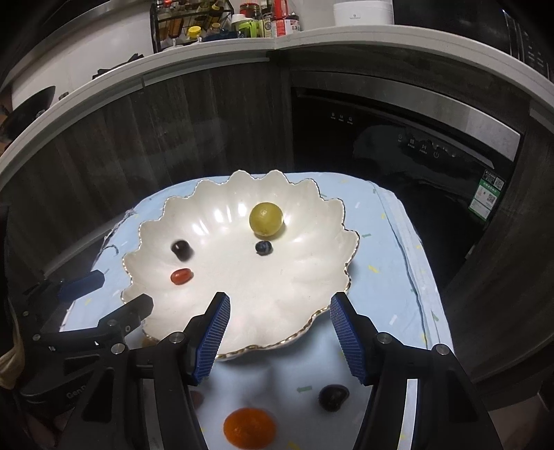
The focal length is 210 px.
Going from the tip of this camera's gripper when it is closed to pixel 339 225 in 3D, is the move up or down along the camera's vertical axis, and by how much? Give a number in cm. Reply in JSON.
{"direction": "up", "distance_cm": 5.2}

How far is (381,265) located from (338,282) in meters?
0.10

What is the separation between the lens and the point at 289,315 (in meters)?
0.22

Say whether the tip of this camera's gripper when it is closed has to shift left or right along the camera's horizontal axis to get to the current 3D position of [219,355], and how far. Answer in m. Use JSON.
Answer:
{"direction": "left", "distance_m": 0.044}

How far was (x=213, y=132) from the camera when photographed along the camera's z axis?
20.94 inches

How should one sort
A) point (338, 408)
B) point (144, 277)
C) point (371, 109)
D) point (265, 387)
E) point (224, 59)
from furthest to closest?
point (224, 59), point (371, 109), point (144, 277), point (265, 387), point (338, 408)

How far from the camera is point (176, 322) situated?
0.679 ft

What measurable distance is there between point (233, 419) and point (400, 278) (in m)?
0.25

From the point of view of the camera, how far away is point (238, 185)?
339mm

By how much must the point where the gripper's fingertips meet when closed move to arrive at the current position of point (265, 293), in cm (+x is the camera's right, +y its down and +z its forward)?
(-1.6, 2.8, 11.8)

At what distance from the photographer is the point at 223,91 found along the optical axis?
468 mm

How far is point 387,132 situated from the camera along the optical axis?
35.6cm

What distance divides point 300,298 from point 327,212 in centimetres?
11.5

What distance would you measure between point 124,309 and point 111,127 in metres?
0.51

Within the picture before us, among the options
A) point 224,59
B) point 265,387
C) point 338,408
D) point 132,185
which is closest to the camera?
point 338,408

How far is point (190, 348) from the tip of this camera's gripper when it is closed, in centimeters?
6.9

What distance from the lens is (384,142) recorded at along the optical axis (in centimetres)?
37.9

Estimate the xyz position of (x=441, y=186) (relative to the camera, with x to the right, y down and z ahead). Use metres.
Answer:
(0.309, -0.099, 0.307)

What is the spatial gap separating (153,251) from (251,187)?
183mm

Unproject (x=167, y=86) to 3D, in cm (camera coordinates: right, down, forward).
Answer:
(-27.6, -38.2, 37.5)

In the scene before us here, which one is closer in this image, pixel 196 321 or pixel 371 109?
pixel 196 321

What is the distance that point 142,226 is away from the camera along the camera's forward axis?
0.27m

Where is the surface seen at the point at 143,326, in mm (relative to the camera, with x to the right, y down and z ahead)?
(-125, 81, 157)

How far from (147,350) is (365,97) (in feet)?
1.65

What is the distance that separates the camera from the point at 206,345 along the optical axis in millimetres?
78

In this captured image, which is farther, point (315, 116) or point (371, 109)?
point (315, 116)
